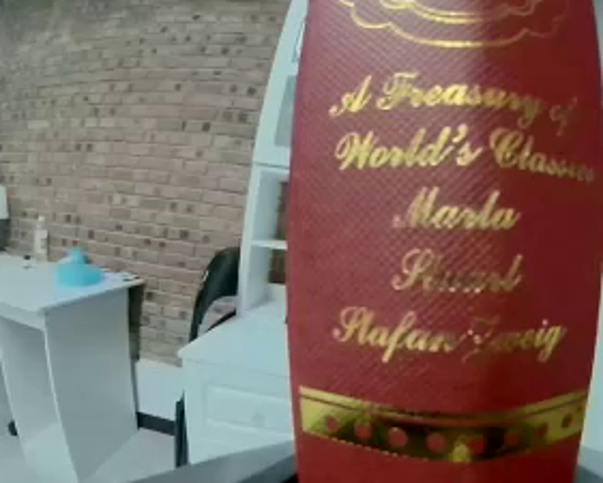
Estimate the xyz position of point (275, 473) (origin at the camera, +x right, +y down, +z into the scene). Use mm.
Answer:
(-10, 59, 76)

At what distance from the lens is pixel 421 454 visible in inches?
1.94

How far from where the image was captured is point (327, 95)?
70 mm

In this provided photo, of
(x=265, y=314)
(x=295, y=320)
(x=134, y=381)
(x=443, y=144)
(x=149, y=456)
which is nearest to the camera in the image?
(x=443, y=144)

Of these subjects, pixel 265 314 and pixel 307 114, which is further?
pixel 265 314

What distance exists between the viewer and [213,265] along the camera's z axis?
3.371 ft

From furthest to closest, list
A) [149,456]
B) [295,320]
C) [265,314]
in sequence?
1. [149,456]
2. [265,314]
3. [295,320]

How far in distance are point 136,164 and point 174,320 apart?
0.762 metres

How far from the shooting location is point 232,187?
4.927ft

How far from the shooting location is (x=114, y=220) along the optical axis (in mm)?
1644

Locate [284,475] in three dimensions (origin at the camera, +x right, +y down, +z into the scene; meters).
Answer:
(-0.008, 0.060, 0.075)

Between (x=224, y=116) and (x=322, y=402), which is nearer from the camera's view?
(x=322, y=402)

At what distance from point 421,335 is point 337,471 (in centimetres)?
3.7

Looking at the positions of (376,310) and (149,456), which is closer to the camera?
(376,310)

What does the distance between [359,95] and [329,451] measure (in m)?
0.075

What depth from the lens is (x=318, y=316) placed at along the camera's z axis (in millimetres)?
66

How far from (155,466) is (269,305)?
971 millimetres

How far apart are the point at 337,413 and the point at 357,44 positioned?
78 mm

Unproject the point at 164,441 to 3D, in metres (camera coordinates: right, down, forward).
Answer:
(-0.759, 0.973, 1.532)

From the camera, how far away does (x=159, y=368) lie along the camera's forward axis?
158.2 centimetres

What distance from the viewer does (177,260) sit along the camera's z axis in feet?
5.162

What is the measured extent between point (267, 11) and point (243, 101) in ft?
1.514

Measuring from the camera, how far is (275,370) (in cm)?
78.1
